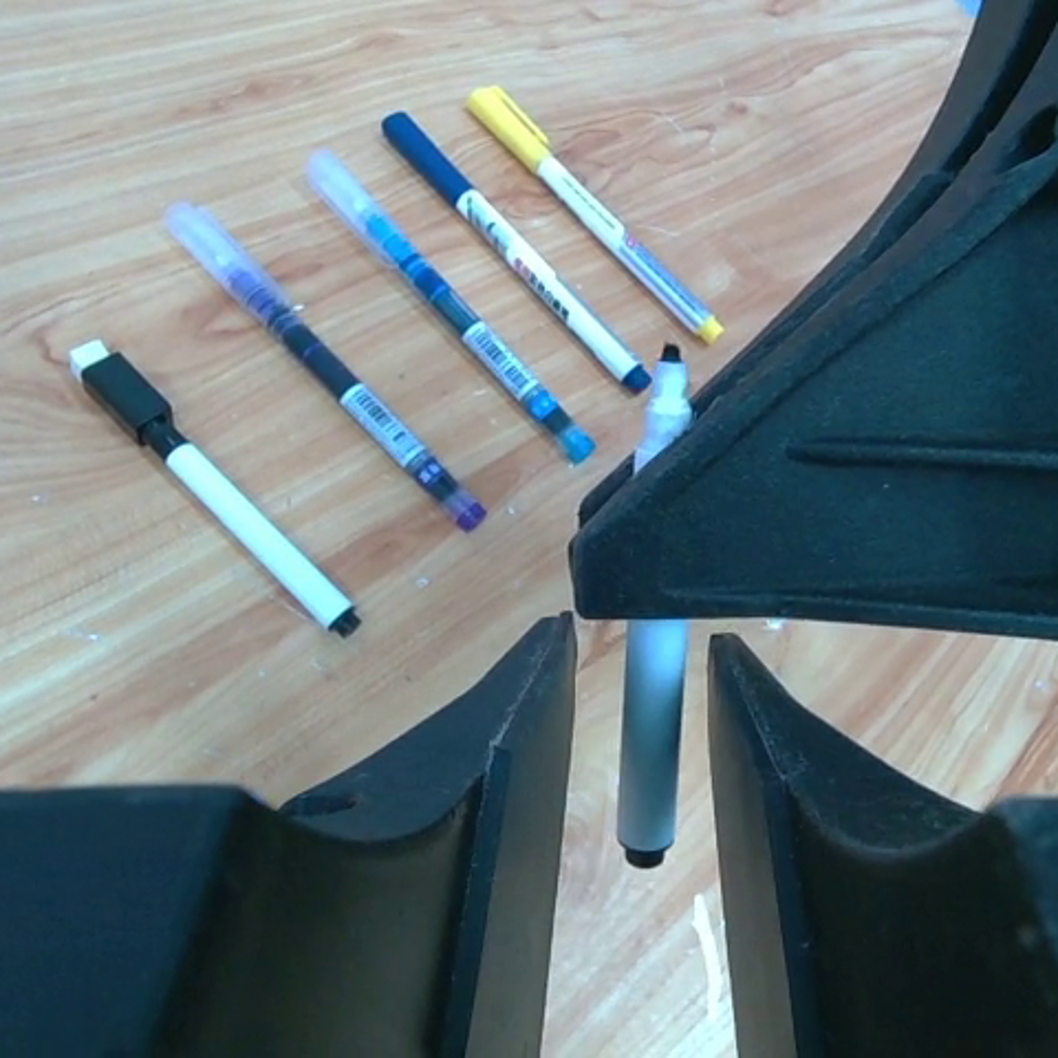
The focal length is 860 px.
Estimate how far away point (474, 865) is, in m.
0.067
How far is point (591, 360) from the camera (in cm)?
32.5
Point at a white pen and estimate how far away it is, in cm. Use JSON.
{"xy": [111, 380], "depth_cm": 23.9}
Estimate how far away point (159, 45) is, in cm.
30.8
